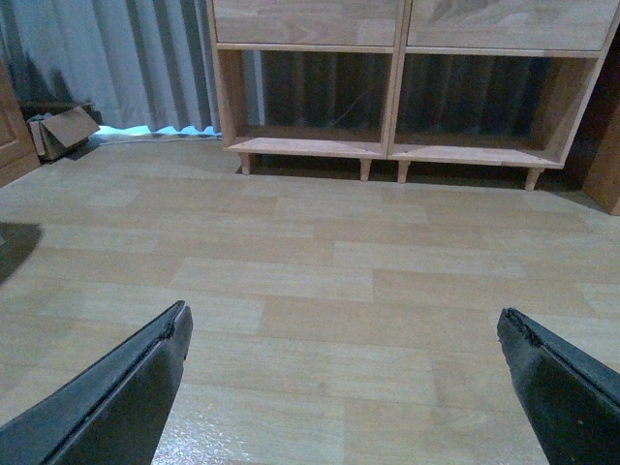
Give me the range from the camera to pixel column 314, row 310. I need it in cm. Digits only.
84.6
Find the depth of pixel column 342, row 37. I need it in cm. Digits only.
115.9
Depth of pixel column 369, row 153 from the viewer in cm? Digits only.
141.2
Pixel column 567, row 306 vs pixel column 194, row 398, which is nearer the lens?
pixel column 194, row 398
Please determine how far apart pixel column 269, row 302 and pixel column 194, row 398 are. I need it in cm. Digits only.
26.5
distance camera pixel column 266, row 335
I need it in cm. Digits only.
78.4
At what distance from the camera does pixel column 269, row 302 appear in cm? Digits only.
86.4
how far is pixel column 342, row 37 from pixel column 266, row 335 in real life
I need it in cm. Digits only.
90.5
